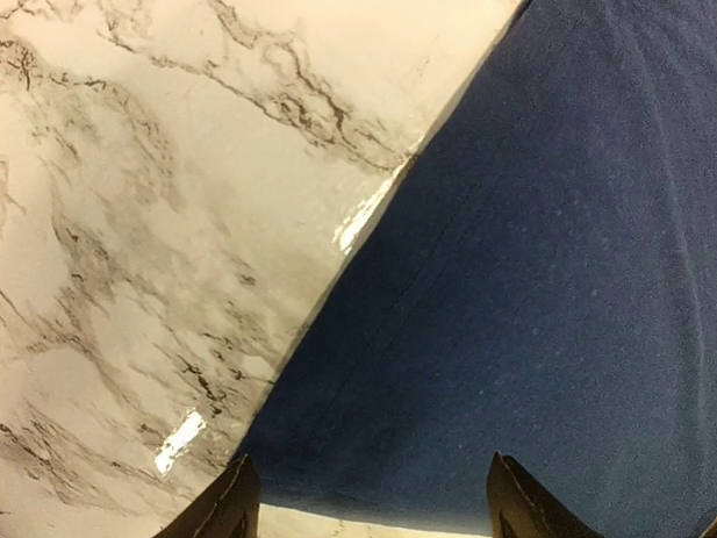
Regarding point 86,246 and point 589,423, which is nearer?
point 86,246

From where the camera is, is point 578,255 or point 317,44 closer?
point 317,44

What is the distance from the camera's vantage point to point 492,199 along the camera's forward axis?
118mm

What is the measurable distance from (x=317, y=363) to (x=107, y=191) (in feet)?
0.262

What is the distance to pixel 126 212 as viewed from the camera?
95 millimetres

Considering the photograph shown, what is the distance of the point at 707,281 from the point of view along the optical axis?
162 millimetres

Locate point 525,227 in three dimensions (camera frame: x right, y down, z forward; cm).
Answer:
(5.6, -1.4, 12.4)

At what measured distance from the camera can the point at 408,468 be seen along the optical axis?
0.133 meters

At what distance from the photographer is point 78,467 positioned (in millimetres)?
104

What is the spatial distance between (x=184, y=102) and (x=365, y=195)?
0.188ft

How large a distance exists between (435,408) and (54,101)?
6.20 inches

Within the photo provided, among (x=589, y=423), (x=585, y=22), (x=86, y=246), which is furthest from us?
(x=589, y=423)

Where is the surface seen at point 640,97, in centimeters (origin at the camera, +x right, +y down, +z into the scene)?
(11.9, -7.4, 12.6)

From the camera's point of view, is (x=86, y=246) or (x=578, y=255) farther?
(x=578, y=255)

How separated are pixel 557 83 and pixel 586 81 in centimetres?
1.6

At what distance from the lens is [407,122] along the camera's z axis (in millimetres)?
108

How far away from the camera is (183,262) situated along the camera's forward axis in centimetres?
10.1

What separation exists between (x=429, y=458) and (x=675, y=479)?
0.257 metres

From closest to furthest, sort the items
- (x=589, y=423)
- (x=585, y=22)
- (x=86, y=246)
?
1. (x=86, y=246)
2. (x=585, y=22)
3. (x=589, y=423)

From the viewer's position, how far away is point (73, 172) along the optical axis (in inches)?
3.48

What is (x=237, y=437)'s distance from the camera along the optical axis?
115 mm

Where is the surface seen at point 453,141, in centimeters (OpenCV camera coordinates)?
(2.9, -3.9, 11.2)

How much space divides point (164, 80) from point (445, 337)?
4.54 inches
